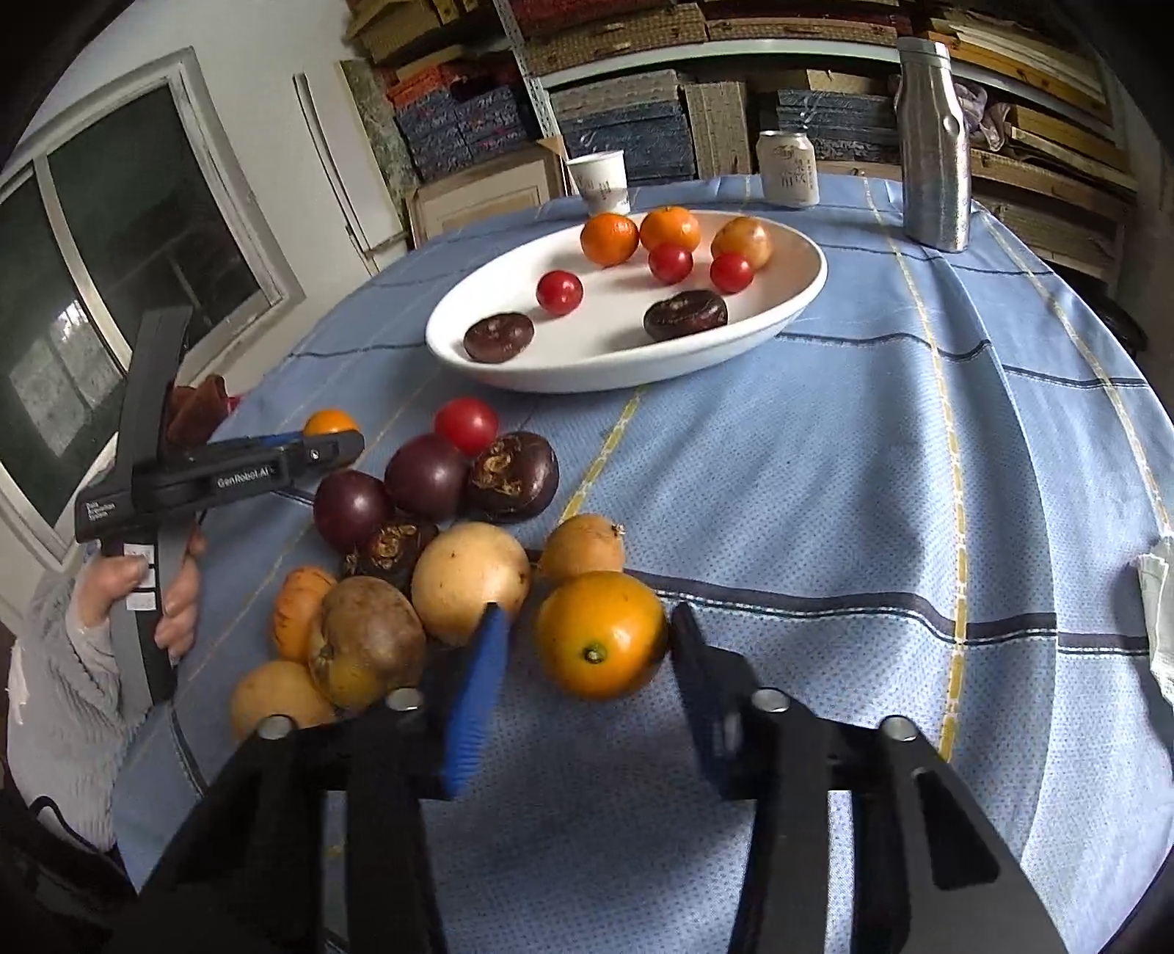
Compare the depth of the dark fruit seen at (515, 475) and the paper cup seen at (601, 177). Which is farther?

the paper cup

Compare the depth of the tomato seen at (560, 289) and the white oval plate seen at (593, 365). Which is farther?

the tomato

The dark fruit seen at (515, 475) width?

3.7cm

